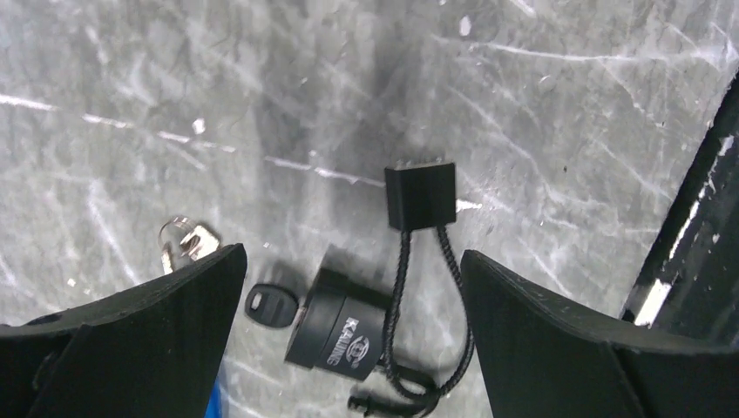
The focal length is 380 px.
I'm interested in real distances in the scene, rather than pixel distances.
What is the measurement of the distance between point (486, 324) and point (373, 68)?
13.1cm

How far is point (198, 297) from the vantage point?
108 mm

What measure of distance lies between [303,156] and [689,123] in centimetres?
19.8

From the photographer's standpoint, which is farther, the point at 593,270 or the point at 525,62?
the point at 593,270

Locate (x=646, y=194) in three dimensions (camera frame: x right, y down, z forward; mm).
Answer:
(149, -9, 199)

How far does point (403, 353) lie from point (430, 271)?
5.8cm

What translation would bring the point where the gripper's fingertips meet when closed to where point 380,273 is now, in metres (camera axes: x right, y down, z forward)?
(0.013, 0.018, 0.067)

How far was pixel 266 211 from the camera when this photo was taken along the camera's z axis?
0.681ft

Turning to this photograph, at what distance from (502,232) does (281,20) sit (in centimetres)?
15.8

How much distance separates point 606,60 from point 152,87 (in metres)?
0.227

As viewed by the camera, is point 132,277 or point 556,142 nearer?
point 556,142

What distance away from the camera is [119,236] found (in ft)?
0.703

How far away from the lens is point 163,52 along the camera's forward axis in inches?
7.34

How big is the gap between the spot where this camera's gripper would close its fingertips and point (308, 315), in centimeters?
6.2

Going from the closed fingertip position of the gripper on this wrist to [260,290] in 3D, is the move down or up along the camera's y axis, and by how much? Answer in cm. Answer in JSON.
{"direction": "down", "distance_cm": 2.5}

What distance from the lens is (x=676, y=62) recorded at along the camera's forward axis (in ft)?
0.593

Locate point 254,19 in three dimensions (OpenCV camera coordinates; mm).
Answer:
(-55, -93, 181)

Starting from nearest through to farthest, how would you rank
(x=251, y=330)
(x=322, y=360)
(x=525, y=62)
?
(x=525, y=62)
(x=322, y=360)
(x=251, y=330)

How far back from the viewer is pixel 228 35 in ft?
0.601

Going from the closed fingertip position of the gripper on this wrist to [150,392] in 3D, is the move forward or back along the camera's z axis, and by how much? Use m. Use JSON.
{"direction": "back", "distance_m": 0.064}

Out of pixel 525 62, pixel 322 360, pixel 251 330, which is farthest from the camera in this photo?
pixel 251 330

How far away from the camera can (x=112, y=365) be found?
73mm

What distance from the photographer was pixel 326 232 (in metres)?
0.210

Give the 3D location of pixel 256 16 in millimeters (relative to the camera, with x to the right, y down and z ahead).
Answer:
(-54, -94, 181)

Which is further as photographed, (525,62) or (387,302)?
(387,302)

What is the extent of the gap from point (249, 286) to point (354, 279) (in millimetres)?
62

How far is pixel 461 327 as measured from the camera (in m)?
0.225
